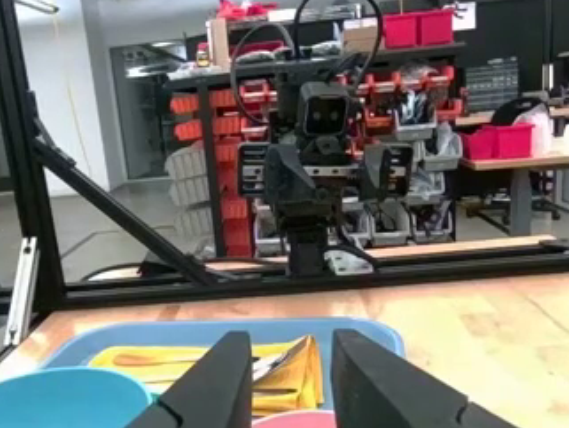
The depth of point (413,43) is 2.42 m.
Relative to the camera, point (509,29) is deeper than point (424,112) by 1.96 m.
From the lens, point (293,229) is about 0.76 m away.
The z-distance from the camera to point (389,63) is 2.38 m.
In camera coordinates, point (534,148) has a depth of 2.42 m.
